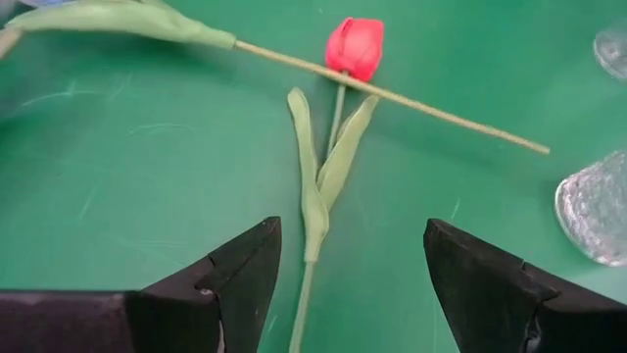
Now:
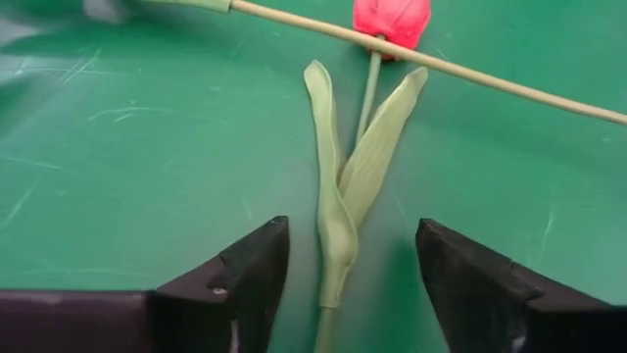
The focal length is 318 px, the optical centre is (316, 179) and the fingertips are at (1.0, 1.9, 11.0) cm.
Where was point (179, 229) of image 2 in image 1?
[206, 219]
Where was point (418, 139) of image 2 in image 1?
[371, 148]
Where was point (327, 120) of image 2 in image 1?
[307, 136]
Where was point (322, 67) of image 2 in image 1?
[301, 93]
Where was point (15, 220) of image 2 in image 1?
[89, 211]
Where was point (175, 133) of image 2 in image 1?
[194, 144]
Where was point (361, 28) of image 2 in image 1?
[331, 65]
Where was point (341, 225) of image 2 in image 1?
[317, 209]
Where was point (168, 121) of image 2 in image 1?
[188, 134]
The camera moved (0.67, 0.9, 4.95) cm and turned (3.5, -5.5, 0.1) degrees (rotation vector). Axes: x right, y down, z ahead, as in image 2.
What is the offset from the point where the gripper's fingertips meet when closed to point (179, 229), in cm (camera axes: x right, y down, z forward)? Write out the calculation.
Match in image 1: (206, 219)
Lens distortion: small
With the camera's turn undone = (206, 219) rotated by (-3.5, 5.5, -0.1) degrees = (238, 238)
Shift in x = 238 - 179 = 59 px
Pixels from centre = 238 - 316 = -78 px
Depth = (focal length * move right - pixels from centre * move ahead) / shift = (318 * 0.67 - (-78) * 4.95) / 59 = (213.06 - (-386.1)) / 59 = 599.16 / 59 = 10.2 cm
Right of the camera = (x - centre x) * depth / focal length = (179 - 316) * 10.2 / 318 = -4.4 cm
Down from the camera = (y - centre y) * depth / focal length = (229 - 179) * 10.2 / 318 = 1.6 cm
From the fingertips = (right, down, depth) - fingertips = (-4.4, 1.6, 10.2) - (1.0, 1.9, 11.0) = (-5.4, -0.3, -0.8) cm
Between the fingers? no
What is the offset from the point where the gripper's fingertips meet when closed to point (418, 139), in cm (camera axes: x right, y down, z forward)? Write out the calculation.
Match in image 1: (371, 148)
Lens distortion: small
With the camera's turn undone = (371, 148) rotated by (-3.5, 5.5, -0.1) degrees = (403, 167)
Shift in y = 167 - 139 = 28 px
Pixels from centre = 167 - 179 = -12 px
Depth = (focal length * move down - pixels from centre * move ahead) / shift = (318 * 0.9 - (-12) * 4.95) / 28 = (286.2 - (-59.4)) / 28 = 345.6 / 28 = 12.3 cm
Right of the camera = (x - centre x) * depth / focal length = (418 - 316) * 12.3 / 318 = 3.9 cm
Down from the camera = (y - centre y) * depth / focal length = (139 - 179) * 12.3 / 318 = -1.5 cm
From the fingertips = (right, down, depth) - fingertips = (3.9, -1.5, 12.3) - (1.0, 1.9, 11.0) = (2.9, -3.4, 1.3) cm
Between the fingers? no
